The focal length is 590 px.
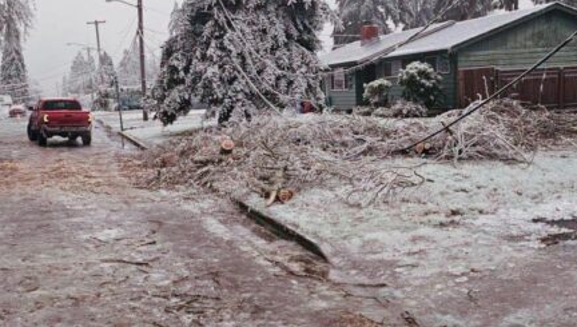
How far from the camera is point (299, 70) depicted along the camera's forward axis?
19583mm

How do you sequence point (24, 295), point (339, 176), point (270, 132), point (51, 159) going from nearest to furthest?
point (24, 295), point (339, 176), point (270, 132), point (51, 159)

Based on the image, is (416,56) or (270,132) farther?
(416,56)

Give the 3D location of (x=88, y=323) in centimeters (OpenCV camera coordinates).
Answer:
(-146, 117, 420)

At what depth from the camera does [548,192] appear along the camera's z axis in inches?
329

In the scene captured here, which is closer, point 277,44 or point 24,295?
point 24,295

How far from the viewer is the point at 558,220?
7.01 metres

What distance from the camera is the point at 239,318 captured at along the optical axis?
4387 millimetres

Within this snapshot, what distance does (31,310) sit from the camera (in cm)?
444

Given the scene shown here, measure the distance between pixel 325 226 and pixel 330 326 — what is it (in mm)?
2922

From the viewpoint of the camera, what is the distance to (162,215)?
846 cm

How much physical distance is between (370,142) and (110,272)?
281 inches

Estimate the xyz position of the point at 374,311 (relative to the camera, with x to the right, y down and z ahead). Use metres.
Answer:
(0.65, 1.13, 4.60)

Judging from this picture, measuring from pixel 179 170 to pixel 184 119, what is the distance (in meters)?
20.0

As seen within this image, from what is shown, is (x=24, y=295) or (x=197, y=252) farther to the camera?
(x=197, y=252)

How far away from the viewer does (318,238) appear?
6.65m

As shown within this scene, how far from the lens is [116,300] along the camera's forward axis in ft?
15.4

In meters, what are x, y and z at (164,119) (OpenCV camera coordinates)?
(-4.37, -1.55, 20.55)

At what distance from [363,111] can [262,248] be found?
1978 cm

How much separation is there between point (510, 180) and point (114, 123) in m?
30.7

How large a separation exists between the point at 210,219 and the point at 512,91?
1564 centimetres

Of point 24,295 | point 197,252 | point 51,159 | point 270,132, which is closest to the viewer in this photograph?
point 24,295

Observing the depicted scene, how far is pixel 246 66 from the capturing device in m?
19.1
